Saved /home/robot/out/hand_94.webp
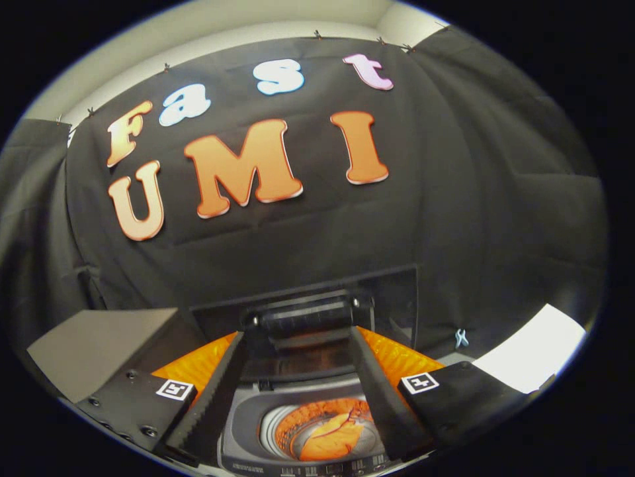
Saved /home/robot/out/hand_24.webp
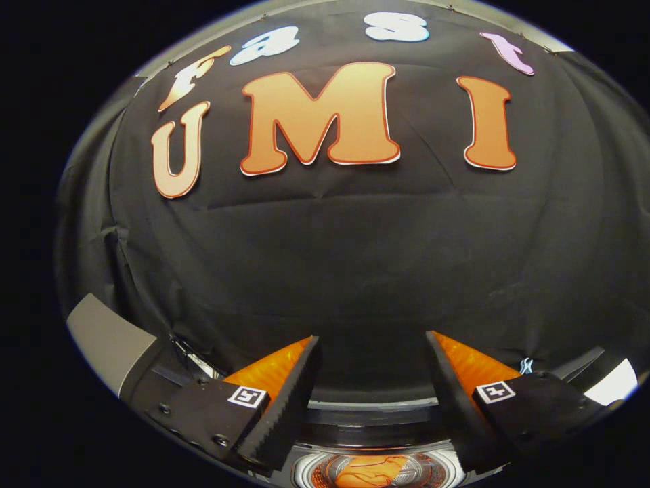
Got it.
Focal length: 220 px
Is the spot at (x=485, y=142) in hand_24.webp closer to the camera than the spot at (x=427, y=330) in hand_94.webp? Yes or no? Yes.
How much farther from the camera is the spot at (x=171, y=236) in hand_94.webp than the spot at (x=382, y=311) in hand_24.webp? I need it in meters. 0.100 m.
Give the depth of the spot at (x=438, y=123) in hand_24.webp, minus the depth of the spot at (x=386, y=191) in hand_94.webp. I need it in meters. -0.370 m.
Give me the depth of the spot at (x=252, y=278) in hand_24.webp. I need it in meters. Approx. 0.650 m.
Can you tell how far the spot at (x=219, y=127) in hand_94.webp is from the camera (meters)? Approx. 0.654 m.
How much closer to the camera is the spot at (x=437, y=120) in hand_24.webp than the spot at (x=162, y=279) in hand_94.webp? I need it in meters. 0.346 m.
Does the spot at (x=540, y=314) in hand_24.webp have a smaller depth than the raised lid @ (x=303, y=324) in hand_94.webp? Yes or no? No.
